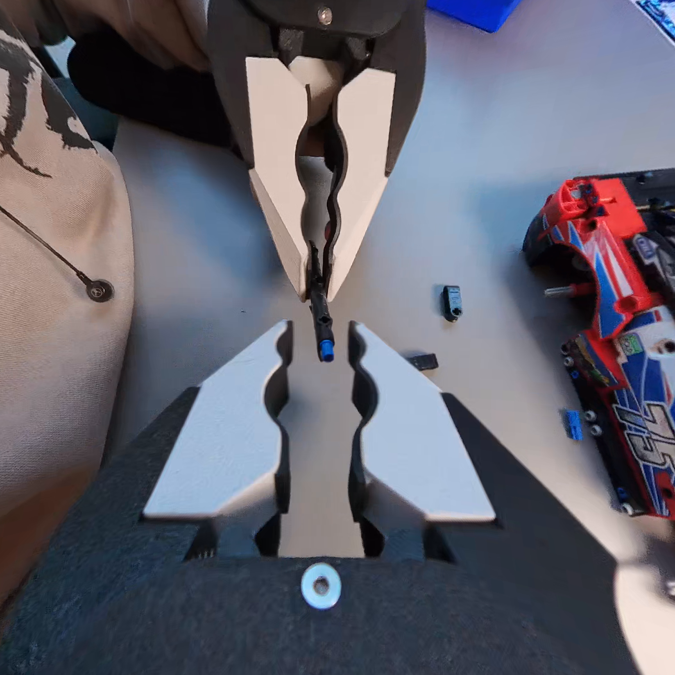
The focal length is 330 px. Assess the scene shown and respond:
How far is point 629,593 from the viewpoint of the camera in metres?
0.16

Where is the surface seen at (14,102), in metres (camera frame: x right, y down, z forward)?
(-0.155, -0.112, 0.158)

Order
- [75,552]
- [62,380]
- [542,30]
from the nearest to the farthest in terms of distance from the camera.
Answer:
1. [75,552]
2. [62,380]
3. [542,30]

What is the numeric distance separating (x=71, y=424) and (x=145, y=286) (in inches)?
3.76

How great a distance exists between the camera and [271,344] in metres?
0.11

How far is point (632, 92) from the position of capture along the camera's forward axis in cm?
30.1

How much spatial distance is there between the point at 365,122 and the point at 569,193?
132 mm

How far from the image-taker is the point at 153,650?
0.04m

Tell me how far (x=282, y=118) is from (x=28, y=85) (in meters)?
0.14

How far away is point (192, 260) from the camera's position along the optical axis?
21.6cm

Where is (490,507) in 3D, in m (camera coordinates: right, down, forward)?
(0.030, 0.033, 0.064)

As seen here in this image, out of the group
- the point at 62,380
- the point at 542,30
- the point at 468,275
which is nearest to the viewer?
the point at 62,380

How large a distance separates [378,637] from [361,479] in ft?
0.11

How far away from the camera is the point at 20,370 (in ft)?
0.43

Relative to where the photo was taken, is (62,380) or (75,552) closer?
(75,552)

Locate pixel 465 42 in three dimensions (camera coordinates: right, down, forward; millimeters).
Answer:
(113, -262, 316)

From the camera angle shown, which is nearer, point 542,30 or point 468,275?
point 468,275

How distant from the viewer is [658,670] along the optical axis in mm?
150

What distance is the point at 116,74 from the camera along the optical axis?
0.812 feet

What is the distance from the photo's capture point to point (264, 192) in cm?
15.0

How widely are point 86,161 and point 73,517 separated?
0.21 meters

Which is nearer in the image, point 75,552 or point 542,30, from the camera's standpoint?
point 75,552

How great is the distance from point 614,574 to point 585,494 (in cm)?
3.7
